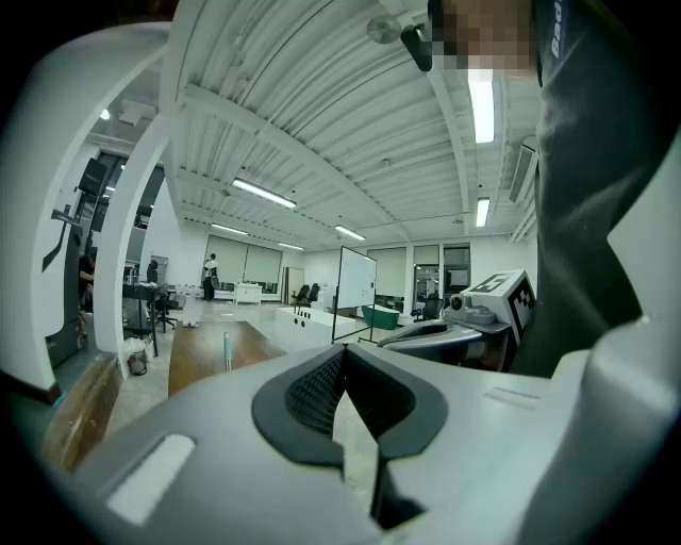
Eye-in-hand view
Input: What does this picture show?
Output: A wide fisheye view from above a gripper with dark textured fingers looks out over a bright white room with a wooden table, a whiteboard on a stand, chairs and a few people.
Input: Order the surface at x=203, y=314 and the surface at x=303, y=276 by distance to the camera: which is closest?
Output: surface at x=203, y=314
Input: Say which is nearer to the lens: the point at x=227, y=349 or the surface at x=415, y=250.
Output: point at x=227, y=349
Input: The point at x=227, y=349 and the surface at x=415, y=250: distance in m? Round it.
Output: 5.0
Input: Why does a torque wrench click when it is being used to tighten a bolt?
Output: It clicks to signal that the set tightening torque has been reached.
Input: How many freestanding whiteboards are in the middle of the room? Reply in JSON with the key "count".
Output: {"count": 1}
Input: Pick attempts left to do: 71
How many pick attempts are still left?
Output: 71 pick attempts
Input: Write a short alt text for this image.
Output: Fisheye view past a gripper into a white-ceilinged workspace.
